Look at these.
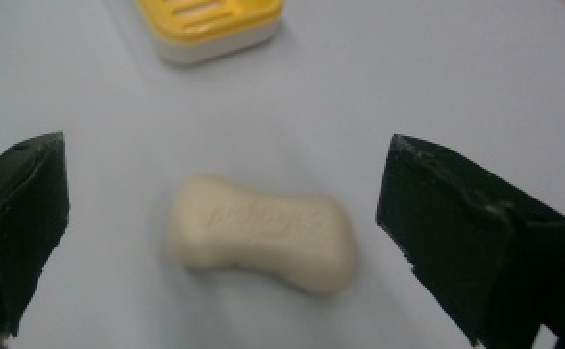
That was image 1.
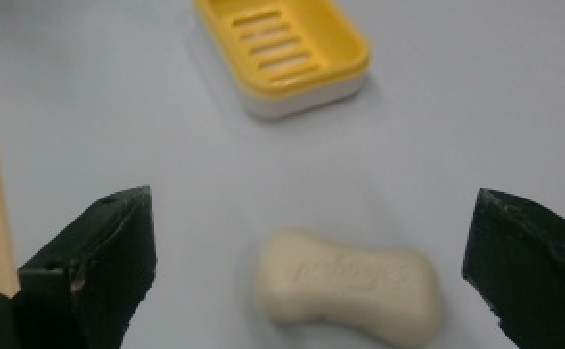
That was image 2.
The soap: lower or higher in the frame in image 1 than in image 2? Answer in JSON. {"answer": "higher"}
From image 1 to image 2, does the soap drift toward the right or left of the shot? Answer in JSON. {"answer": "right"}
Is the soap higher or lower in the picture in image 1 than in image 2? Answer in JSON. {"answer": "higher"}
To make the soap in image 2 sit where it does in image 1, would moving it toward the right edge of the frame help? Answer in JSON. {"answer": "no"}
